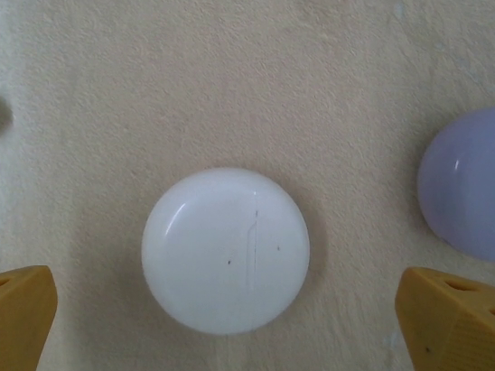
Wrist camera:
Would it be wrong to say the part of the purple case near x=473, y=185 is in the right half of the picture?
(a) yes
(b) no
(b)

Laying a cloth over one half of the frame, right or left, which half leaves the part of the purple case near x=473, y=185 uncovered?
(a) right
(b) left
(b)

